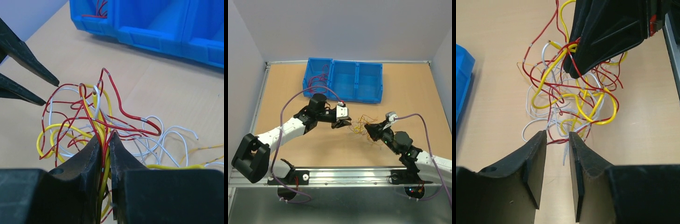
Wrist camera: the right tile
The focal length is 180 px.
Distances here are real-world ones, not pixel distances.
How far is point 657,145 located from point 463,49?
360 mm

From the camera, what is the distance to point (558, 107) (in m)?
0.318

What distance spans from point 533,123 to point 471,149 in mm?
115

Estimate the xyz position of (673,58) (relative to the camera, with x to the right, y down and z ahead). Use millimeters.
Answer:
(187, -96, 328)

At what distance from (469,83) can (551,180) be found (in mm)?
248

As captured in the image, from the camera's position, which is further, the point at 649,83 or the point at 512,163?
the point at 649,83

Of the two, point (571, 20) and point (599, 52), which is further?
point (571, 20)

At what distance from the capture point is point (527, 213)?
82 mm

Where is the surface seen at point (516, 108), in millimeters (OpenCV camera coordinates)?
(-93, -6, 326)

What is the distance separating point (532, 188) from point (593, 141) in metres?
0.208

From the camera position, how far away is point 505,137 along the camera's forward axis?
0.308 m

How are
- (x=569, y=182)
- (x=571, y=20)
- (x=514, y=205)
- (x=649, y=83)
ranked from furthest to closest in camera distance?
(x=571, y=20), (x=649, y=83), (x=569, y=182), (x=514, y=205)

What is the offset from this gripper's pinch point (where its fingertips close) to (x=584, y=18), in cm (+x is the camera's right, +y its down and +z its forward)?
(2.5, -10.5, 2.1)

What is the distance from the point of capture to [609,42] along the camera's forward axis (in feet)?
0.583

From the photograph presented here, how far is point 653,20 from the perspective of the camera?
17.1 centimetres

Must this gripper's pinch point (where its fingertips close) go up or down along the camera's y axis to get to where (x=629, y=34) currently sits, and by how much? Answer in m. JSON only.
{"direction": "up", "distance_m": 0.094}

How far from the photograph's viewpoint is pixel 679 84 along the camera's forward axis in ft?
1.012

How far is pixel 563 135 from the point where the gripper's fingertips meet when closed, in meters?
0.150

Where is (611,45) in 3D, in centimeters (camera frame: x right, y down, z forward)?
(4.3, -6.5, 18.2)

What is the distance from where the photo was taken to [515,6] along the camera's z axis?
0.423 m

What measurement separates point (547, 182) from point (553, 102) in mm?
133

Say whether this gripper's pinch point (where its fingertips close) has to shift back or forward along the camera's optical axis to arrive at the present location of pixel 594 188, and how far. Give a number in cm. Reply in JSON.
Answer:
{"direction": "back", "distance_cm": 10.0}

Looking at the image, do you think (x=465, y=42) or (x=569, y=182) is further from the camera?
(x=465, y=42)

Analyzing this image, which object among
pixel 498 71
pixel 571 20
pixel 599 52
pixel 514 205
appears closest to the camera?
pixel 514 205

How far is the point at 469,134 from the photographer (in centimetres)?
31.8

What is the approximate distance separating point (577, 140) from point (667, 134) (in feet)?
0.720

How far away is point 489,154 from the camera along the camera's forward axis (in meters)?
0.300
